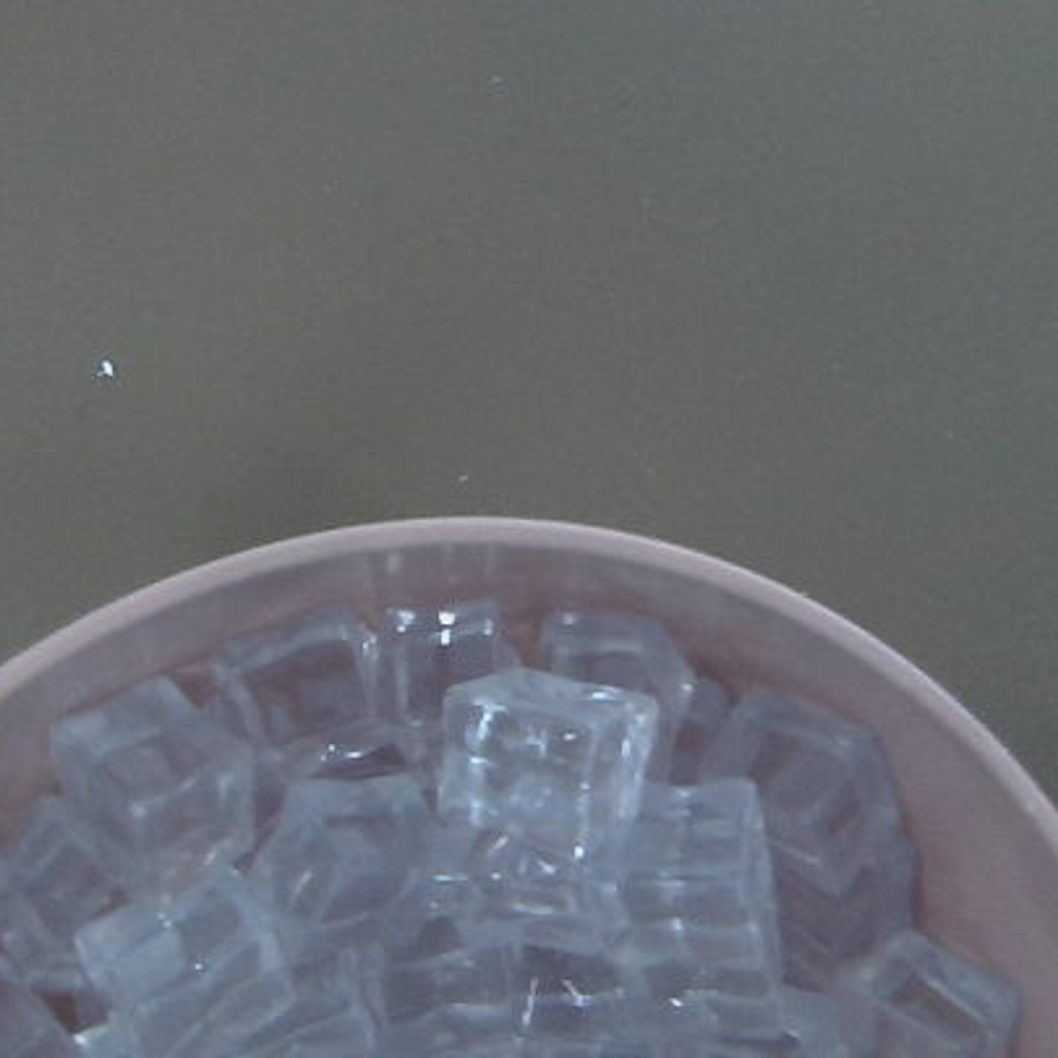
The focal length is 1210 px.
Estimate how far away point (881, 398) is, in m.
0.267
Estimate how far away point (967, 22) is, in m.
0.280
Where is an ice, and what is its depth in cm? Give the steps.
Position in the image: (152, 771)
Edges: (118, 695), (205, 868)
Span in pixels = sqrt((205 - 118)^2 + (868 - 695)^2) = 194 px
Real span: about 2.8 cm
Depth = focal length * real span / span in pixels = 1210 * 2.8 / 194 = 17.5 cm
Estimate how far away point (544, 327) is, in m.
0.259
